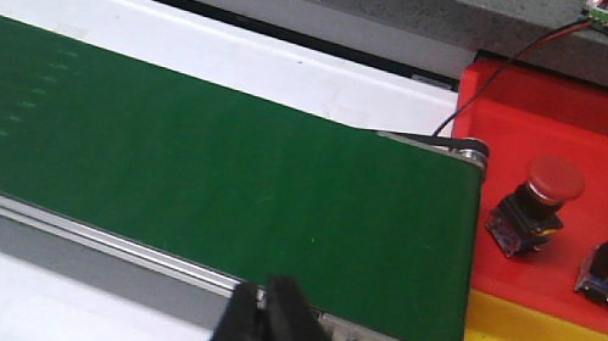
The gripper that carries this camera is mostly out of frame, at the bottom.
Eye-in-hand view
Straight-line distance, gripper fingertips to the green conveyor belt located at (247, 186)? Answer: 26.6 centimetres.
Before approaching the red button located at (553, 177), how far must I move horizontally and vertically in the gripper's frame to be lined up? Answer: 19.1 centimetres to the right, 7.9 centimetres down.
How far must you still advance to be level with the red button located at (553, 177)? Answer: 27.8 centimetres.
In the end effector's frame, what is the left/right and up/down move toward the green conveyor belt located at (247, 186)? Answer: 1.2 centimetres to the left, 7.7 centimetres down.
